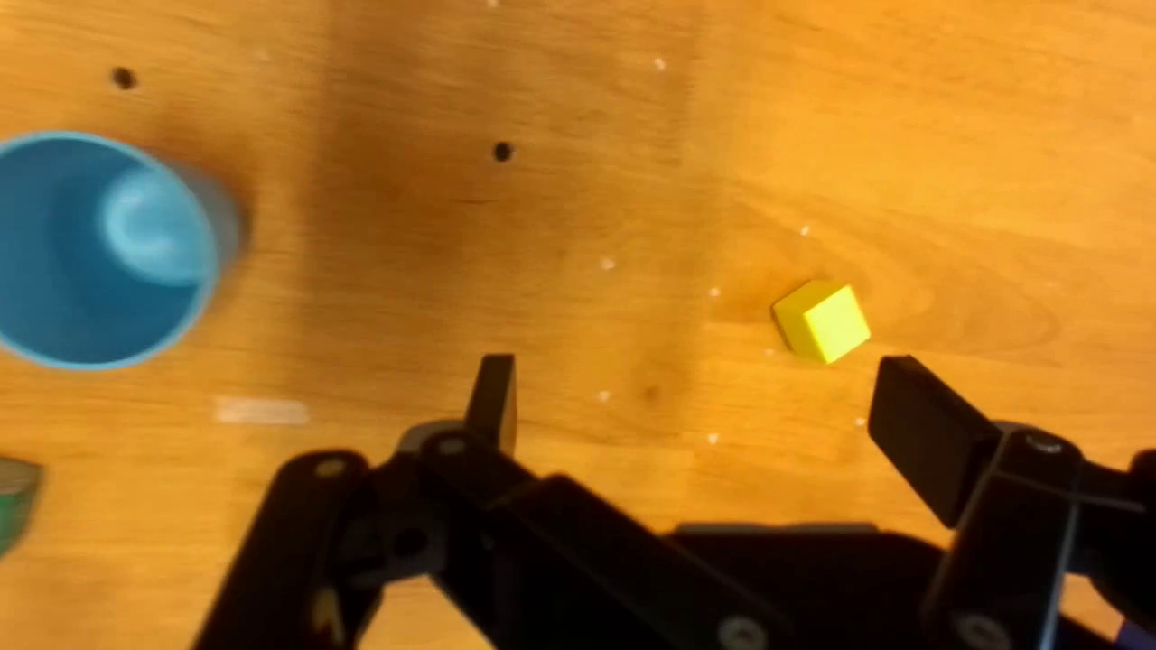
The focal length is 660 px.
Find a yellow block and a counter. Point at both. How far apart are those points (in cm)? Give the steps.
Yellow block: pixel (823, 320), depth ≈ 33.6 cm
Counter: pixel (992, 134), depth ≈ 35.6 cm
Gap across the image ≈ 14.0 cm
Depth gap = 35.6 − 33.6 = 2.0 cm
Total distance = √(gap across the image² + depth gap²) = √(14.0² + 2.0²) = 14.1 cm
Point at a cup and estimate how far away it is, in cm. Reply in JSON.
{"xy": [108, 253], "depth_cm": 27.0}
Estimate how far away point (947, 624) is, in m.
0.071
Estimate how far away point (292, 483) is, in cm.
10.1
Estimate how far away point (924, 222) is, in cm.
36.2
